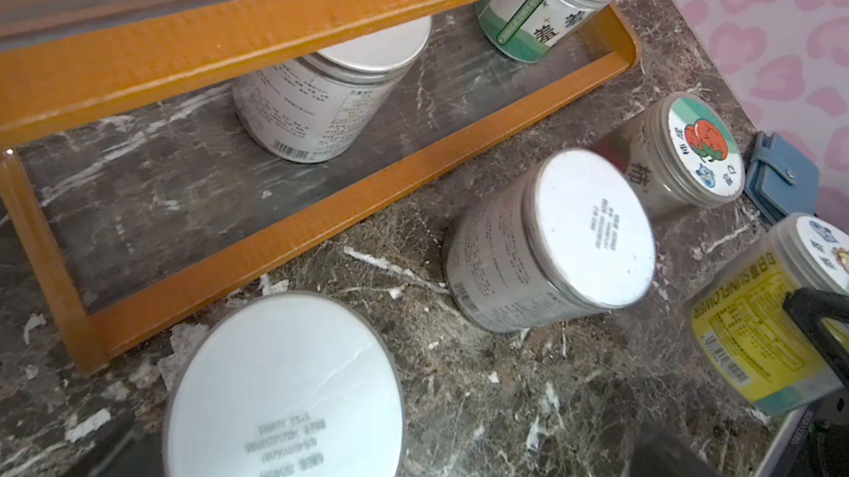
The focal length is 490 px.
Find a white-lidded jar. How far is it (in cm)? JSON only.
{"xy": [549, 257], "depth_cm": 25.0}
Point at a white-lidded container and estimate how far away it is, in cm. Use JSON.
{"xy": [286, 418], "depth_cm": 17.1}
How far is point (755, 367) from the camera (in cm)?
30.4
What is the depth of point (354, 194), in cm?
30.7
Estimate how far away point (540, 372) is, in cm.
33.5
